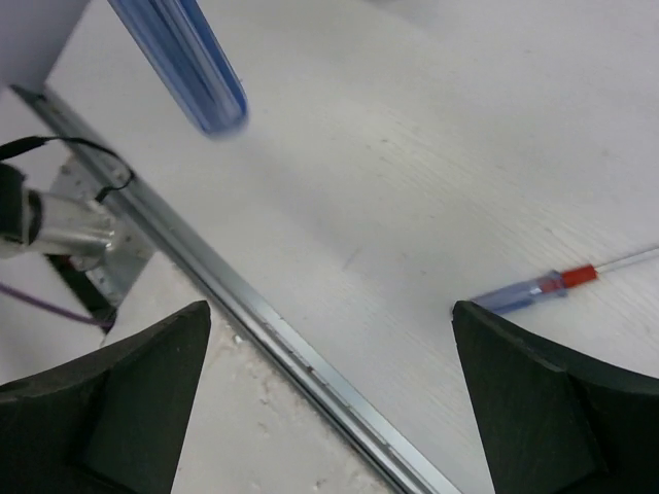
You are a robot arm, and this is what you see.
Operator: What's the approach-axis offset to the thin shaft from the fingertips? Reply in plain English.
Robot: Roughly 9.7 centimeters.
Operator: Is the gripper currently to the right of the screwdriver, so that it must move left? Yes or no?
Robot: no
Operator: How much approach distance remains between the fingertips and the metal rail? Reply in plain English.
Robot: The metal rail is 3.9 centimeters ahead.
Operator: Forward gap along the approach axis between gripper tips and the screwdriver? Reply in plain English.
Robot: 9.3 centimeters in the pointing direction.
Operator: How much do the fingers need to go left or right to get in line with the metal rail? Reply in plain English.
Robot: For the metal rail: 2.0 centimeters to the right.
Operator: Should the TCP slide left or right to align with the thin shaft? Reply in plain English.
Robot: Going by the photo, right.
